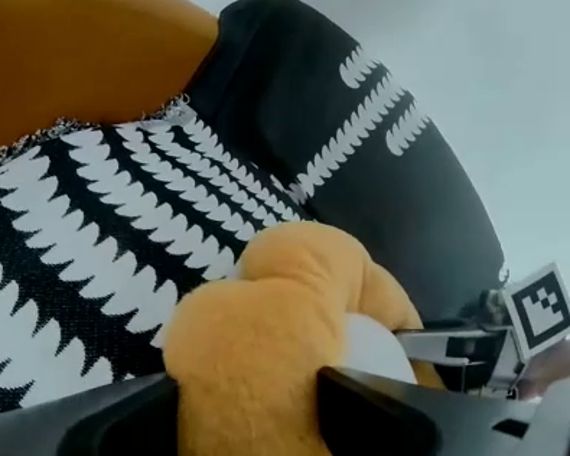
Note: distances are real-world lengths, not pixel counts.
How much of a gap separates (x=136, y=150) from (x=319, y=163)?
274mm

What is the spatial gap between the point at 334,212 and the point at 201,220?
0.865ft

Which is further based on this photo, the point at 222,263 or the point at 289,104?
the point at 289,104

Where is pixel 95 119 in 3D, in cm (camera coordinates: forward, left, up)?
(16.3, 18.2, 11.8)

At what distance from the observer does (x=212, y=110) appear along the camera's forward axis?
32.4 cm

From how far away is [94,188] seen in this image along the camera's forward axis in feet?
0.425

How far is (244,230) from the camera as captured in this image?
0.769 feet

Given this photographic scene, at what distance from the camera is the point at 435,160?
366 mm

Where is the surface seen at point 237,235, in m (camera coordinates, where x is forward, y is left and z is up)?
(0.218, 0.048, -0.008)

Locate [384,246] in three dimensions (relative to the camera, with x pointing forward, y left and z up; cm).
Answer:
(41.7, -19.6, -3.2)

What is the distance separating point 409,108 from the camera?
342 millimetres

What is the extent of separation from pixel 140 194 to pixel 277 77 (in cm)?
28.4

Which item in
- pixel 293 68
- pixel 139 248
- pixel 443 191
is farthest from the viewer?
pixel 443 191

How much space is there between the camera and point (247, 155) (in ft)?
1.187

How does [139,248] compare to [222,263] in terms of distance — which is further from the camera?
[222,263]

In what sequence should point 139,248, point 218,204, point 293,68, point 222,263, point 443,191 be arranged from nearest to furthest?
point 139,248, point 222,263, point 218,204, point 293,68, point 443,191

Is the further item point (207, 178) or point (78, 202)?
point (207, 178)

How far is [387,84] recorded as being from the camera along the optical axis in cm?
33.0

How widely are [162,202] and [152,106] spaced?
15.8 centimetres

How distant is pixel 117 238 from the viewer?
123 millimetres

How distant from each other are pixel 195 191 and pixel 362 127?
0.285m

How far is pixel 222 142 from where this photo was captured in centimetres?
34.0

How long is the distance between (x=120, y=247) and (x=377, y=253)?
424 mm
